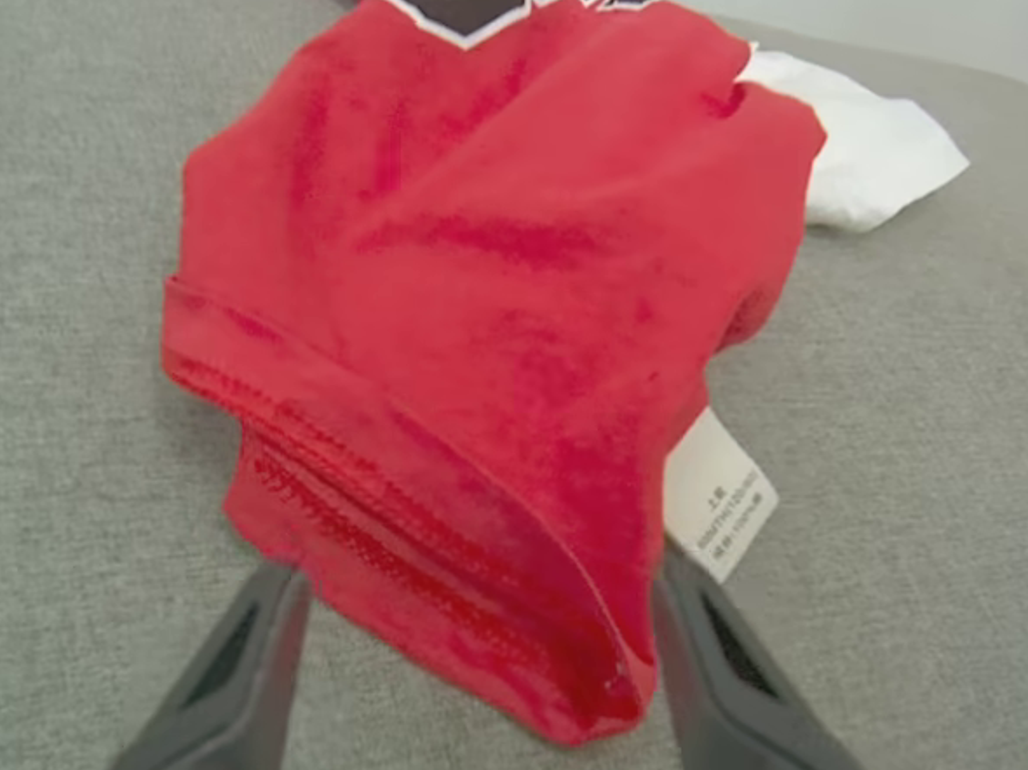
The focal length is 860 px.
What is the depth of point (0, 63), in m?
0.22
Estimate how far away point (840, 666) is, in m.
0.17
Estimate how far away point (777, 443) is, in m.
0.20
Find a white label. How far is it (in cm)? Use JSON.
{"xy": [716, 493], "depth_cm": 17.5}
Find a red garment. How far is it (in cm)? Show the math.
Location: (493, 223)
Opposite edges: (185, 201), (702, 371)
Apparent size = sqrt((702 - 185)^2 + (371 - 201)^2) = 544 px
Actual size ≈ 10.3 cm
Distance from the camera = focal length * actual size / apparent size = 860 * 10.3 / 544 = 16.3 cm
